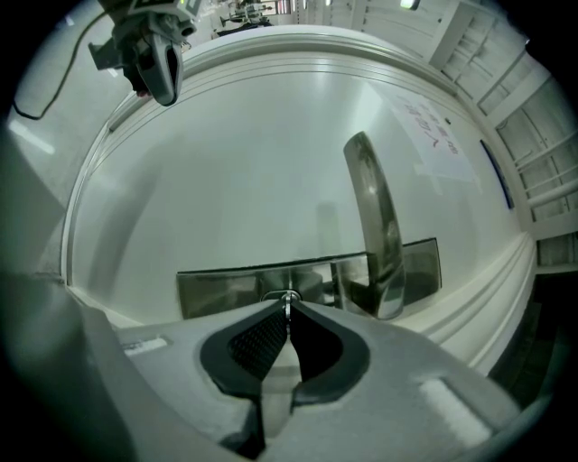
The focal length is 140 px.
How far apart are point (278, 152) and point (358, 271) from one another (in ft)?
0.552

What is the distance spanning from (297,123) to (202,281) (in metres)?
0.247

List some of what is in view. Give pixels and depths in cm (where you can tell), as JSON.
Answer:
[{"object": "key", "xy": [290, 299]}, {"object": "lock plate", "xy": [226, 291], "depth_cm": 12.4}]

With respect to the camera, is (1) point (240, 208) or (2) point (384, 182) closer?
(2) point (384, 182)

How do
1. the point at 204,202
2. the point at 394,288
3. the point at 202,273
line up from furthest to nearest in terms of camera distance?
the point at 204,202 > the point at 202,273 > the point at 394,288

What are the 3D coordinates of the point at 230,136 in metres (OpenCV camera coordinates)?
(-0.091, -0.144, 0.174)

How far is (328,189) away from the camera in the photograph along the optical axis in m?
0.148

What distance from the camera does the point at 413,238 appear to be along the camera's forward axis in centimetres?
13.1

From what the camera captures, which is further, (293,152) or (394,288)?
(293,152)

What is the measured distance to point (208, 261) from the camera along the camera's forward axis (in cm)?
13.8

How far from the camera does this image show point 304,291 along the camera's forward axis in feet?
0.398

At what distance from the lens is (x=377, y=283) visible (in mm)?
71

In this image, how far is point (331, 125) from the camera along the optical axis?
169 millimetres

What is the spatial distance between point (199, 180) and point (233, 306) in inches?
6.55

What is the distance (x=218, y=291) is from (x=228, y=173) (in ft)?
0.462

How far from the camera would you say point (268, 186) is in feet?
0.500

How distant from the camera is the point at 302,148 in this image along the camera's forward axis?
0.531 feet

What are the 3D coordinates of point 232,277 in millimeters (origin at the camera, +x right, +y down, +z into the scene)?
(-59, 48, 129)
